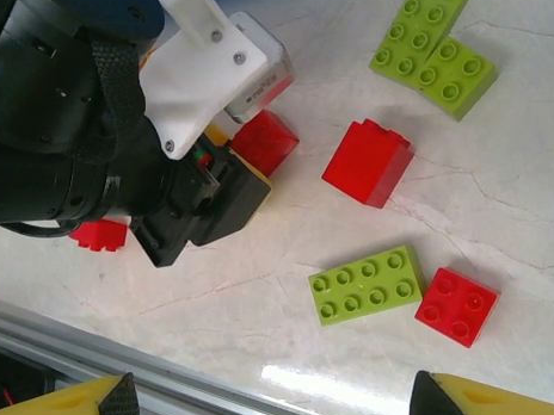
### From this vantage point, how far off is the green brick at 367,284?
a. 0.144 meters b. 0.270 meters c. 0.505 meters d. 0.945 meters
b. 0.270 meters

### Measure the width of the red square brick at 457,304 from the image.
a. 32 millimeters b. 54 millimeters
a. 32 millimeters

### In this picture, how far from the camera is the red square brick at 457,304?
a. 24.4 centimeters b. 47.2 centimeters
a. 24.4 centimeters

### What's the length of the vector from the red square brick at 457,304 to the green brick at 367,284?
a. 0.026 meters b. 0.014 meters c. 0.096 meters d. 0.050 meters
d. 0.050 meters

